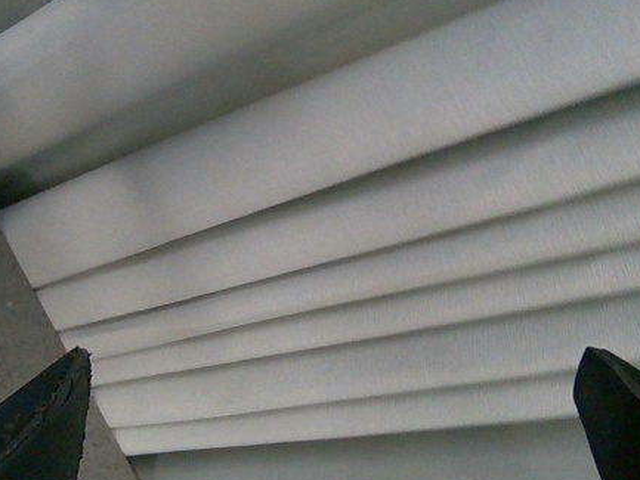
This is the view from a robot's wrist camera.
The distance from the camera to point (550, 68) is 24cm.
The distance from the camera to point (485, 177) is 27cm.
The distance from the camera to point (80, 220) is 37cm.
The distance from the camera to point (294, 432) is 37cm.
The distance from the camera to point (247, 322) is 35cm.
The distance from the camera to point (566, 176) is 25cm.
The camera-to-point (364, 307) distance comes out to 32cm.
